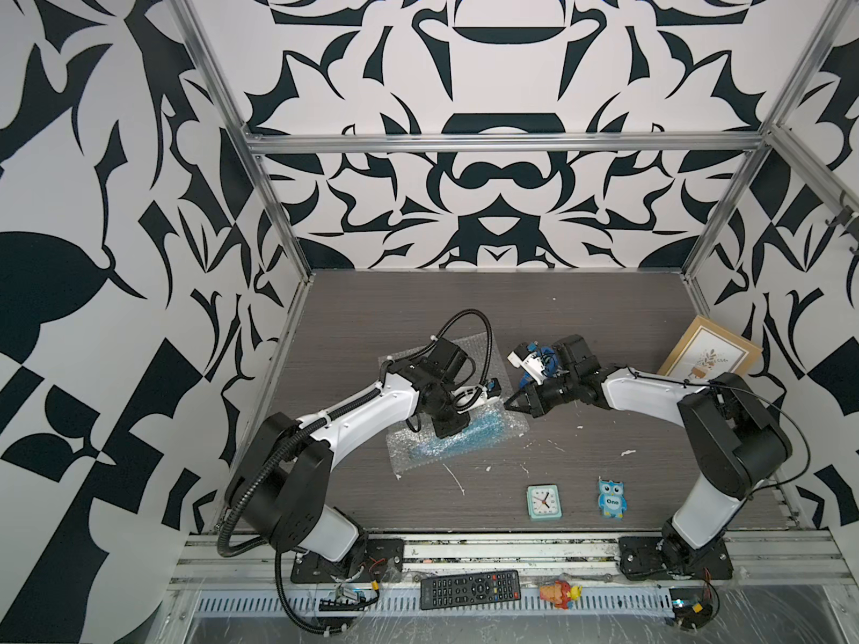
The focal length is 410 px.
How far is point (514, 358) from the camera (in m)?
0.85
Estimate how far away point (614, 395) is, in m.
0.67
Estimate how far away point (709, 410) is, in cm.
49.7
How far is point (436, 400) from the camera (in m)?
0.67
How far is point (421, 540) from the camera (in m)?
0.78
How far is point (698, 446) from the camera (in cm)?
51.1
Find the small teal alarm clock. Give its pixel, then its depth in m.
(543, 498), 0.806 m
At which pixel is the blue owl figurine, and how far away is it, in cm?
(612, 500), 81.1 cm
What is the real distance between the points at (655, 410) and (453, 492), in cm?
45.6
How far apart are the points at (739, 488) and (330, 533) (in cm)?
53.5
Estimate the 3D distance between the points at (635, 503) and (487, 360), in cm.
41.7
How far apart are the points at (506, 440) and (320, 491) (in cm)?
49.4
